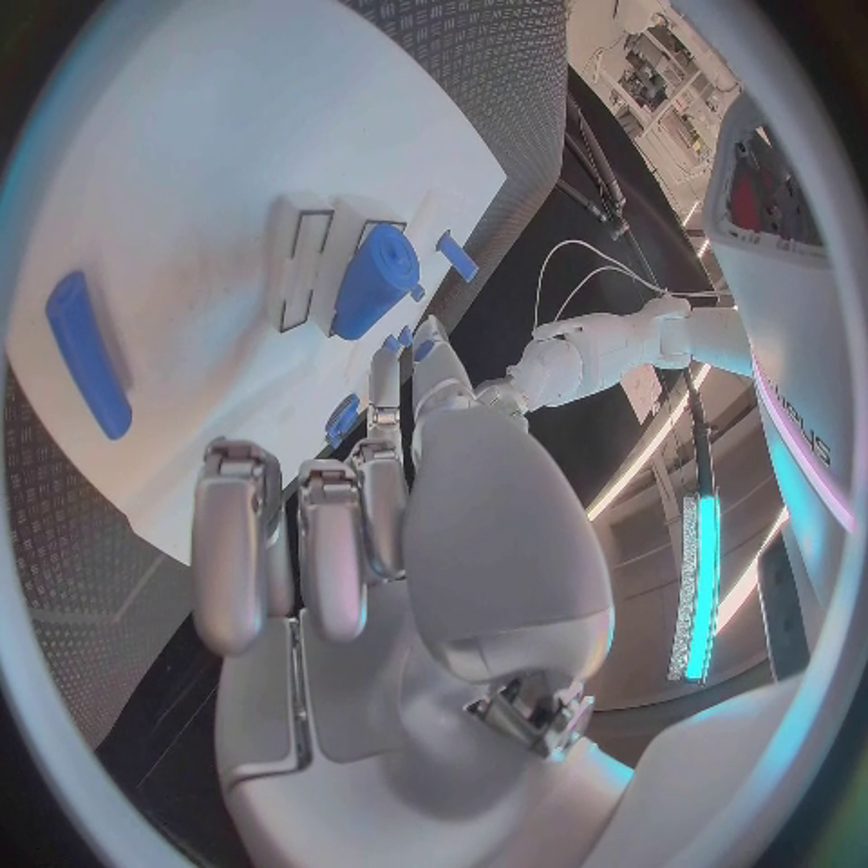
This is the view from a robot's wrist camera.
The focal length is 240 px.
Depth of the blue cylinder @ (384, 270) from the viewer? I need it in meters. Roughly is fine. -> Somewhere near 0.11 m.
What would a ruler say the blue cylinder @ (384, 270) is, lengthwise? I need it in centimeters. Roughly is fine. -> I'd say 6 cm.
